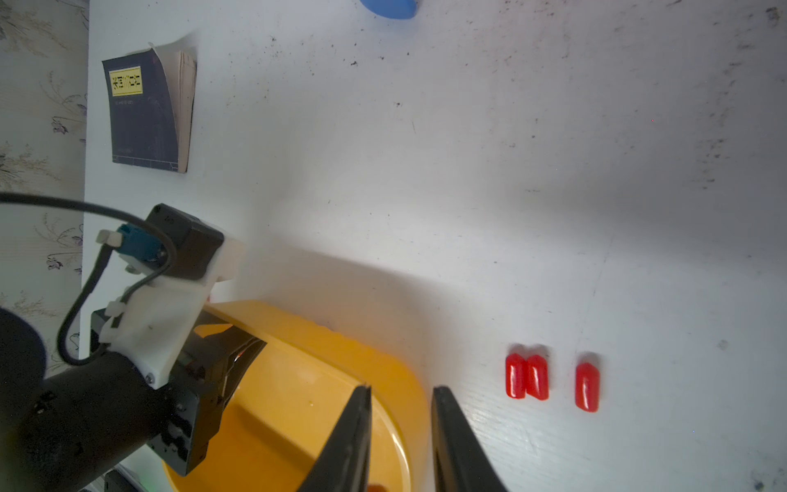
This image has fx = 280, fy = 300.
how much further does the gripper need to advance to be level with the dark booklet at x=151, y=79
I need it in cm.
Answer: 31.6
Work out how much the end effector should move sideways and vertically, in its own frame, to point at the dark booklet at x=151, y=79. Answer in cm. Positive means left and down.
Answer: (29.7, -10.6)
